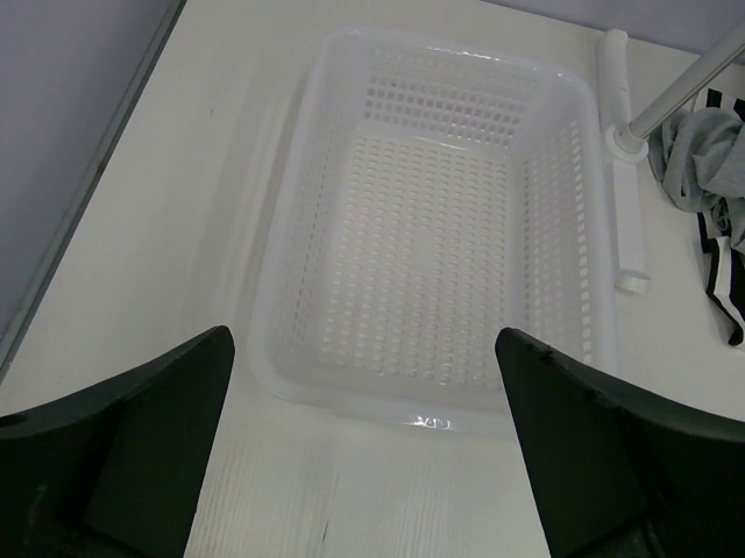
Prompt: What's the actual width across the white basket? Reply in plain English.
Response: To fit around the white basket, the fingers should spread 26.6 cm.

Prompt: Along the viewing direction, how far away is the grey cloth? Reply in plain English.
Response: The estimated depth of the grey cloth from the camera is 51.2 cm.

